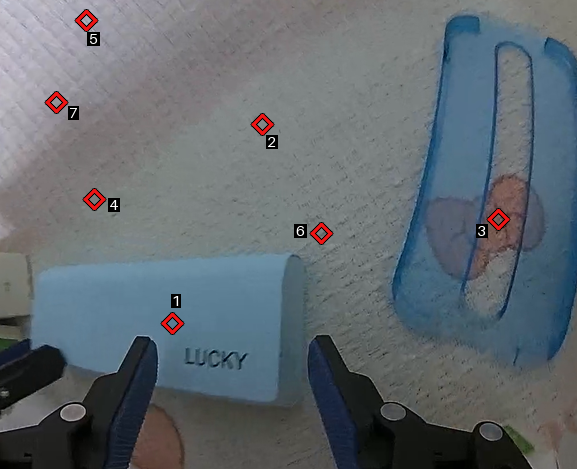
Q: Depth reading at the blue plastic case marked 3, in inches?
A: 5.2in.
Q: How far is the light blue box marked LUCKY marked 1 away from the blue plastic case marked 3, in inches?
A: 5.6in.
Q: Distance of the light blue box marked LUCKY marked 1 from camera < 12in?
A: Yep.
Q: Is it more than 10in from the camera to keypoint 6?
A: Nope.
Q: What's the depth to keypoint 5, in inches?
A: 5.7in.
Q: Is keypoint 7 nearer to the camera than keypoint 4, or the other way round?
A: Keypoint 7.
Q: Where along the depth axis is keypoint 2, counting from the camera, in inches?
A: 7.0in.
